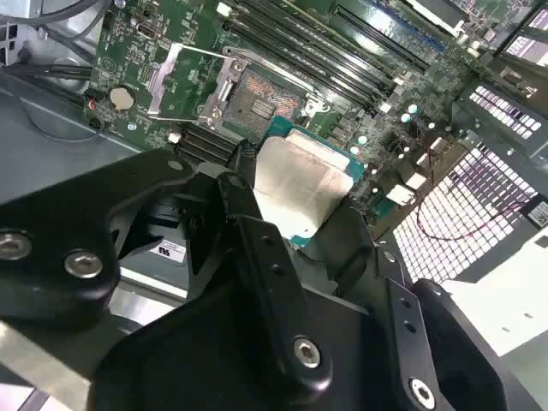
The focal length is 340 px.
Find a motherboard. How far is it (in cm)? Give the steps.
Location: (194, 77)
Edge pixels: (84, 113), (450, 113)
Size in pixels = 450 − 84 = 366 px
Real size ≈ 33.1 cm
Distance = focal length × real size / size in pixels = 340 × 33.1 / 366 = 30.7 cm
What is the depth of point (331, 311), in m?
0.085
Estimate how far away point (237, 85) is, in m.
0.286
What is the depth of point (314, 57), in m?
0.275
